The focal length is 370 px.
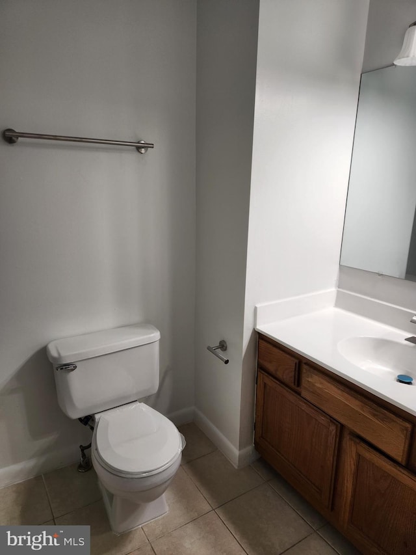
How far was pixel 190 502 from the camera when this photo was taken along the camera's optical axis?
173 cm

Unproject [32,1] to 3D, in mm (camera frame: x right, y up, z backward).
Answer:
(-688, 1079, -1446)

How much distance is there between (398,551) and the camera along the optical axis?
1.25 m

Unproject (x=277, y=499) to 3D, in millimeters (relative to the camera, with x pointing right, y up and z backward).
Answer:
(327, -1048, -1747)

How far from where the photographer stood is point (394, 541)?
49.7 inches

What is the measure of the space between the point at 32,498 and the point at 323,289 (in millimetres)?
1753

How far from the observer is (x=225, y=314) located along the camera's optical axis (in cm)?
186

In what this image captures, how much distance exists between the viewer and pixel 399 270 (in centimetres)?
172

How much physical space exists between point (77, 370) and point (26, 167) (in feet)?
2.96

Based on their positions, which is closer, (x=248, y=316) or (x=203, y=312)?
(x=248, y=316)

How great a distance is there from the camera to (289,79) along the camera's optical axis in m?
1.56

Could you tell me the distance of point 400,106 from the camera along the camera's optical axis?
1.64 meters

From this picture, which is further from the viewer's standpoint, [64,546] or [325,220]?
[325,220]

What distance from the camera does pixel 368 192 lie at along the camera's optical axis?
5.95 feet

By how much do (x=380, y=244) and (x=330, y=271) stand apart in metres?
0.29

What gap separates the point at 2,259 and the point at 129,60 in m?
1.06

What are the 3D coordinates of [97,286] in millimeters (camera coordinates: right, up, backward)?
(-545, -45, -1828)

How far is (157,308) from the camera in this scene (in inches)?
79.7

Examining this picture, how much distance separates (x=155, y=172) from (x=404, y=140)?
3.80ft

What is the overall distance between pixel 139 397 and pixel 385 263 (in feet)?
4.53
